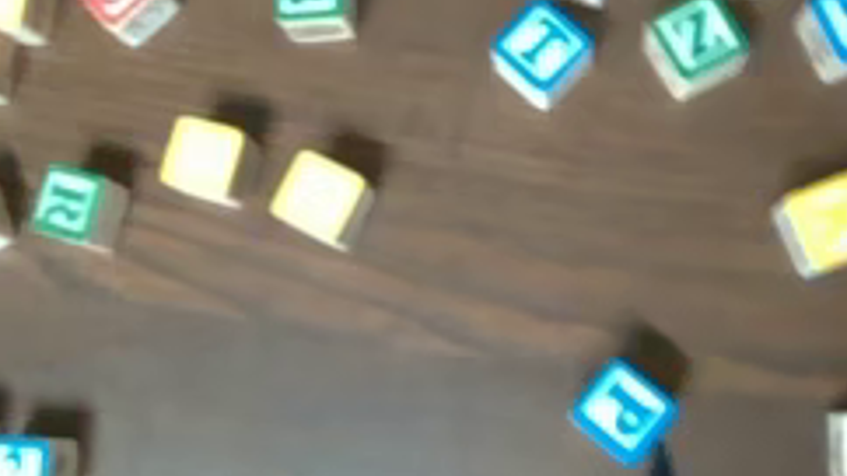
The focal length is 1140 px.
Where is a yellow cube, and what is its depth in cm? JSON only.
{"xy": [827, 218], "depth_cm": 43.2}
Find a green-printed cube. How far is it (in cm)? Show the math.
Position in the image: (694, 40)
Edge pixels: (655, 65), (736, 24)
Span in the image = √((736 - 655)² + (65 - 24)²) = 91 px
Physical span ≈ 3.5 cm
Distance = focal length · physical span / span in the image = 1140 · 3.5 / 91 = 43.8 cm
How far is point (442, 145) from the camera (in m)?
0.50
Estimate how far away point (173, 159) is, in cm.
48.7
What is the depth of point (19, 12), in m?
0.51
